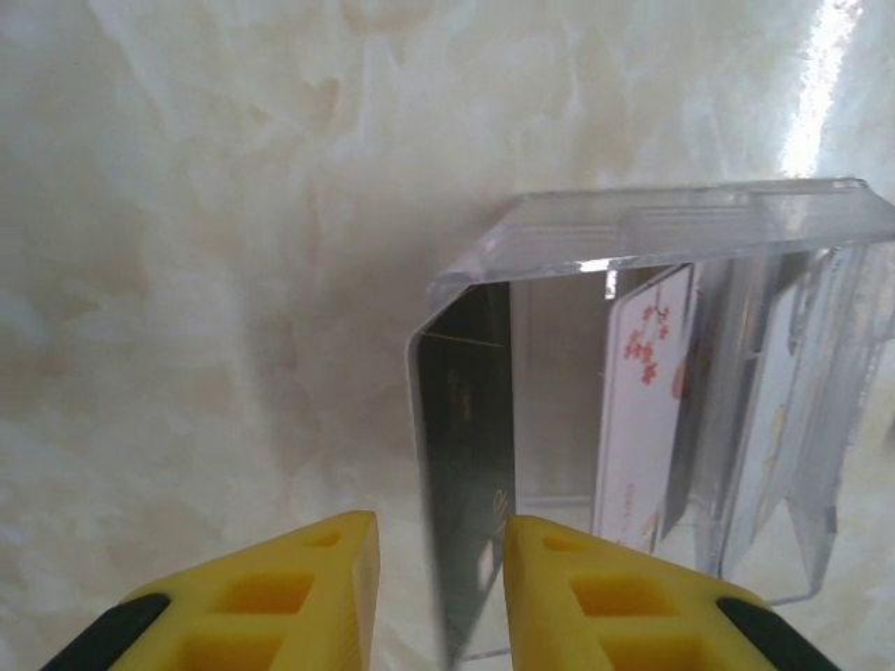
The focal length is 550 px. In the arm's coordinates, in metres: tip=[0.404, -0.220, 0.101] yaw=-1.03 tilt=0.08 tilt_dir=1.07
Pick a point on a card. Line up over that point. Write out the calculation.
Card: at (650, 322)
Where the gripper would land: (453, 347)
Gap right in the picture ≈ 0.041 m
Gap up in the picture ≈ 0.028 m
Picture right, in the arm's axes = (cos(yaw), sin(yaw)) = (cos(-1.03), sin(-1.03)) = (0.515, -0.857)
Picture up, in the arm's axes = (-sin(yaw), cos(yaw)) = (0.857, 0.515)
Move = gap right * picture right + gap up * picture up = 0.041 * (0.515, -0.857) + 0.028 * (0.857, 0.515) = (0.045, -0.021) m
Goal = tip + move = (0.404, -0.220) + (0.045, -0.021) = (0.449, -0.241) m
Length of the move = sqrt(0.045^2 + (-0.021)^2) = 0.050 m
Lined up to begin with (within 0.02 m)? 0.050 >= 0.02, so no
